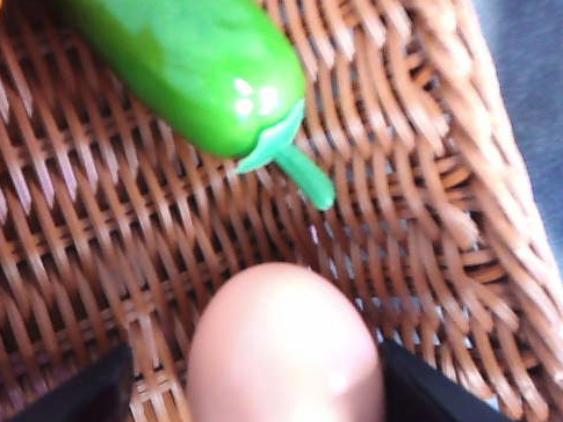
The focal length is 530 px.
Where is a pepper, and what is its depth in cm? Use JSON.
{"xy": [185, 48], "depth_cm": 10.3}
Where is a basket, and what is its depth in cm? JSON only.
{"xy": [457, 217], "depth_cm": 11.2}
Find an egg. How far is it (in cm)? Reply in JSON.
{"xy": [286, 385], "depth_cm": 9.8}
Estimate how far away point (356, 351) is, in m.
0.10
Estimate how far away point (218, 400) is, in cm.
10.2
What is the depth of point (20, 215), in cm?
12.2
